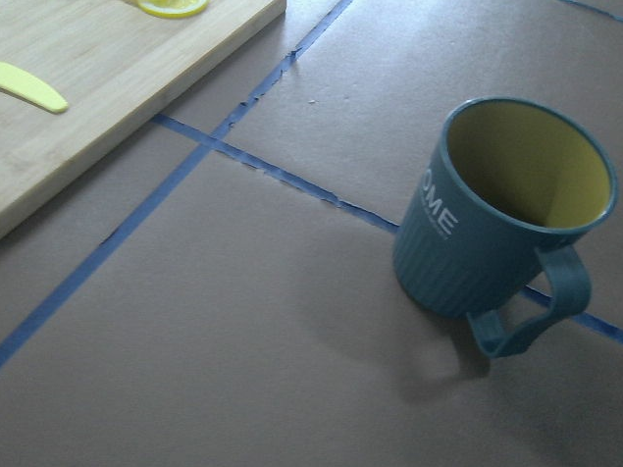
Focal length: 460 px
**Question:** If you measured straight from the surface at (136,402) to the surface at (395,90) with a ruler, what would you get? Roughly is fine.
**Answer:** I get 30 centimetres.

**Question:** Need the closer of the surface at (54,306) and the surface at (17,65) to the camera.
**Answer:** The surface at (54,306), I think.

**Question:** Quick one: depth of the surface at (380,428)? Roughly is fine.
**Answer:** The depth is 22 centimetres.

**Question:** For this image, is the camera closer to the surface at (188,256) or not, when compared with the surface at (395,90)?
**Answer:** yes

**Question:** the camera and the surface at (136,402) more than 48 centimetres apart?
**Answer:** no

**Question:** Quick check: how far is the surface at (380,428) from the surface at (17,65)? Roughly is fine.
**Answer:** About 34 centimetres.

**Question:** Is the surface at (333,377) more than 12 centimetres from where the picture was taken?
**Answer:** yes

